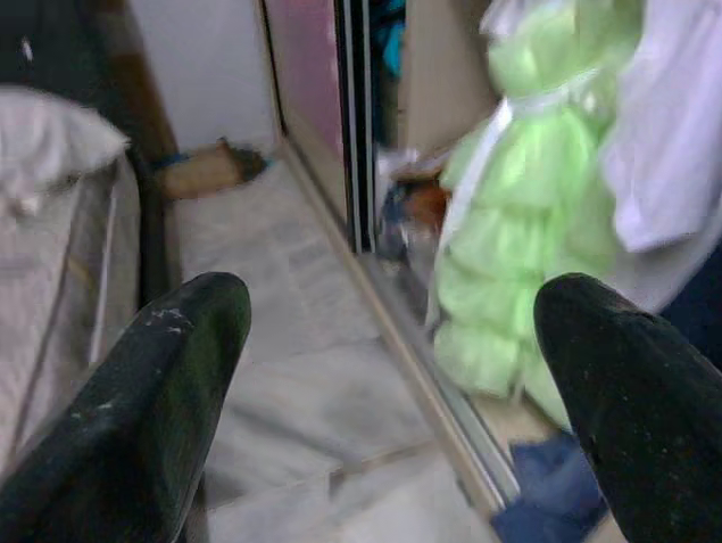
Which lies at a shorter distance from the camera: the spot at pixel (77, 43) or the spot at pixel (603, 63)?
The spot at pixel (603, 63)
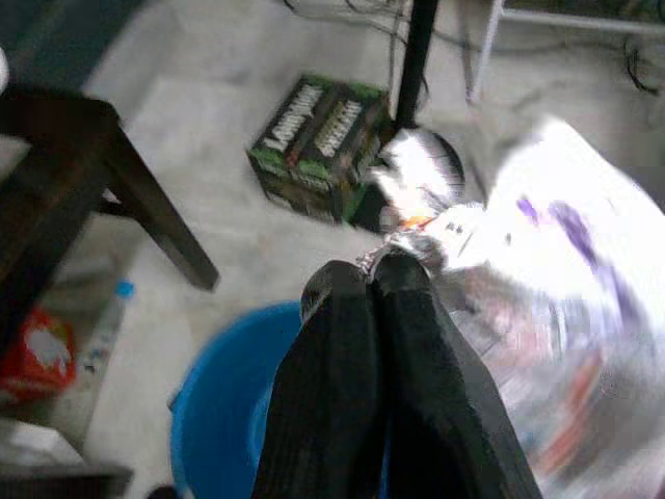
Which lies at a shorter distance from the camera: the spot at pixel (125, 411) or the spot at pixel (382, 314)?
The spot at pixel (382, 314)
